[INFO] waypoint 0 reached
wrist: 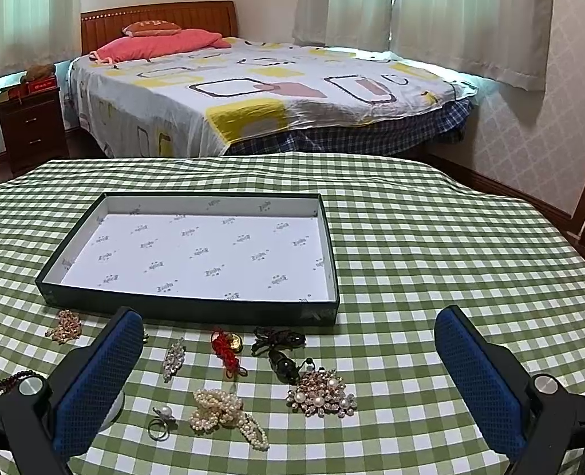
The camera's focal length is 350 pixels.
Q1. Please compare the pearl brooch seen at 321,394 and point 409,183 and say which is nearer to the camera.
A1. The pearl brooch seen at 321,394.

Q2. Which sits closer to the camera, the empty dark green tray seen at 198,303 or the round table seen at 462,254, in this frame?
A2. The empty dark green tray.

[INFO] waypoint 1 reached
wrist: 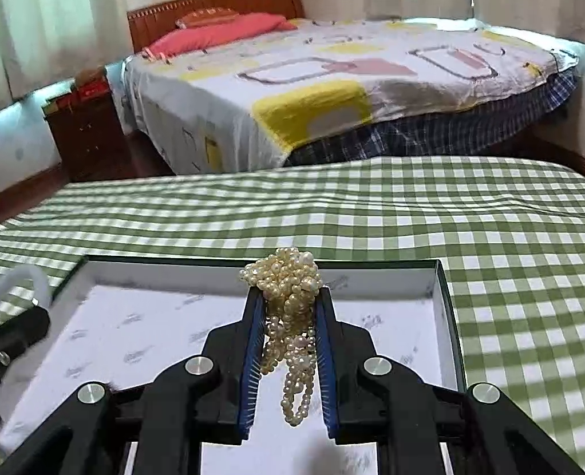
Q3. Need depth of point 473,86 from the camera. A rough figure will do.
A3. About 75 centimeters.

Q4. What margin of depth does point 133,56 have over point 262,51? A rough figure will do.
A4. About 79 centimeters.

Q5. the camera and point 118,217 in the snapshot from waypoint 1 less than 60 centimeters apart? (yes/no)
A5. Yes.

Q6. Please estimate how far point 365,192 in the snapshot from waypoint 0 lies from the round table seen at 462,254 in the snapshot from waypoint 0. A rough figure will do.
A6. About 20 centimeters.

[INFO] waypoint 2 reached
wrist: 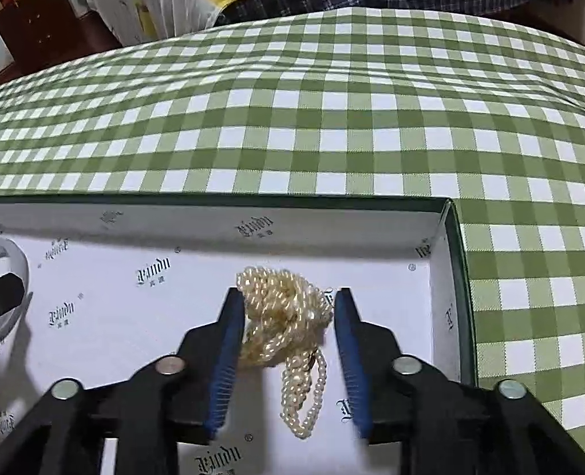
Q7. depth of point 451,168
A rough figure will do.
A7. About 17 centimeters.

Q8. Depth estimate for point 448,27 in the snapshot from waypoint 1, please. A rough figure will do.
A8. About 145 centimeters.

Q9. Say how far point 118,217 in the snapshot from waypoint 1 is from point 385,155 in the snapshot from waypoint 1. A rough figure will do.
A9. About 48 centimeters.

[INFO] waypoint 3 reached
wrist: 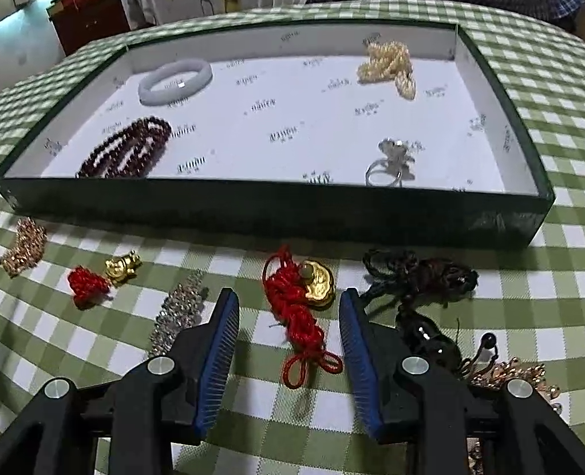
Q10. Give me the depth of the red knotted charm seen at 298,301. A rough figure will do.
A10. About 13 centimeters.

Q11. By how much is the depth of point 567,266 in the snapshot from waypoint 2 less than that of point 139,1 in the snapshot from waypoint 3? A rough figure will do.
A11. 154 centimeters.

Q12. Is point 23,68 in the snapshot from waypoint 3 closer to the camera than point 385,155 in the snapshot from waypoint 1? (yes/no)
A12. No.

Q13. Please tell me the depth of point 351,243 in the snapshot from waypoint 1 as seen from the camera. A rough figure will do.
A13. About 33 centimeters.

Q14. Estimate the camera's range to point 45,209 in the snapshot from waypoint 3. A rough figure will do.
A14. About 19 centimeters.

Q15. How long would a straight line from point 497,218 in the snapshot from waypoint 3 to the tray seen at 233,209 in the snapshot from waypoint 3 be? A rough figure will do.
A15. About 11 centimeters.

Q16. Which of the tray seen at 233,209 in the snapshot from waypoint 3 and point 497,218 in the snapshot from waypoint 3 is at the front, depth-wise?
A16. Point 497,218 in the snapshot from waypoint 3.

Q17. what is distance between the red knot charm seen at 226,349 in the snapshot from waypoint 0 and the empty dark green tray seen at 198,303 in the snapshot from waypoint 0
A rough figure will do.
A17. About 5 centimeters.

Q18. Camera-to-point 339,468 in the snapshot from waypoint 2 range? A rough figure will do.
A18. About 11 centimeters.

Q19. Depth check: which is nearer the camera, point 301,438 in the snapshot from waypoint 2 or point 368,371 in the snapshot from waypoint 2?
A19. Point 368,371 in the snapshot from waypoint 2.

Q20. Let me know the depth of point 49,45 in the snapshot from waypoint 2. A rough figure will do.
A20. About 144 centimeters.

